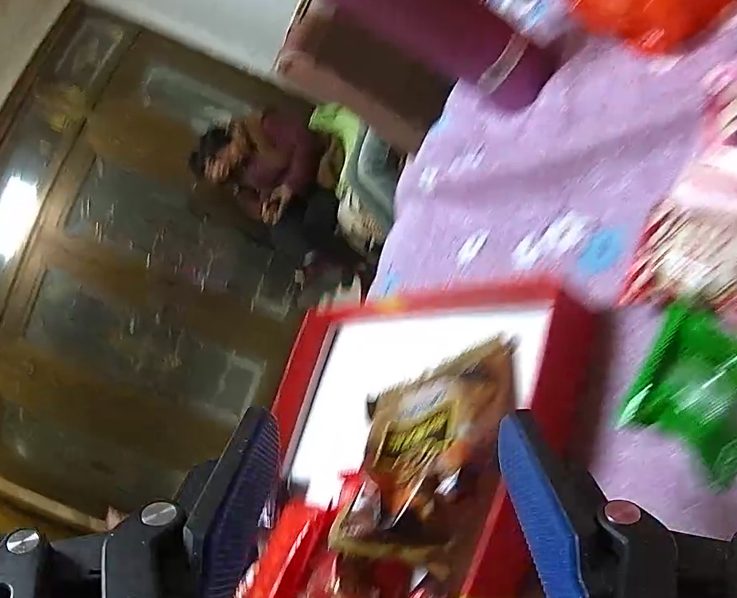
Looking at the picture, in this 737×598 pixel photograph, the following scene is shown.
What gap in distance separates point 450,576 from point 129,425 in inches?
128.56

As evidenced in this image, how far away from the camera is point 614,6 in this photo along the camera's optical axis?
0.191 meters

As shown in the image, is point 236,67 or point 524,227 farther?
point 236,67

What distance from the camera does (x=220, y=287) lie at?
3154mm

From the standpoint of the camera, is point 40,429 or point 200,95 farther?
point 200,95

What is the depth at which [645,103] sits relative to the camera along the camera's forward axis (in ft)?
0.661

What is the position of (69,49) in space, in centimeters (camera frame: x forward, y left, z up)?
(269.9, 216.2, 177.2)

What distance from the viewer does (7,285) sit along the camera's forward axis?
2598mm

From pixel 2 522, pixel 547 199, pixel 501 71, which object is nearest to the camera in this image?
pixel 547 199

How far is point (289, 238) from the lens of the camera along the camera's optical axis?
2389mm

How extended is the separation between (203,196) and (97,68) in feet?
4.164

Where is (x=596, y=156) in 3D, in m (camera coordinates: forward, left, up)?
(0.214, -0.111, 0.070)

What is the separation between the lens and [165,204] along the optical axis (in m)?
3.015

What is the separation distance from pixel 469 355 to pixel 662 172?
0.123 meters

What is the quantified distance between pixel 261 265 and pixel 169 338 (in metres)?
0.791

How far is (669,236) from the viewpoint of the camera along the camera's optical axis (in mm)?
148

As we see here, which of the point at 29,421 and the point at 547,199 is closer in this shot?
the point at 547,199

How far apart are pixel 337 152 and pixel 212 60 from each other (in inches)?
63.64

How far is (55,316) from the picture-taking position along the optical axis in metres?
2.731

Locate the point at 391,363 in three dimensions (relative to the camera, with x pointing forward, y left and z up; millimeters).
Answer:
(316, -15, -42)

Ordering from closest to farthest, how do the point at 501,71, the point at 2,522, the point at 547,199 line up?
the point at 547,199 < the point at 501,71 < the point at 2,522

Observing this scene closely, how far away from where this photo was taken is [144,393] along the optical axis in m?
2.950

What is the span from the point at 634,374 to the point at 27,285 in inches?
134.69
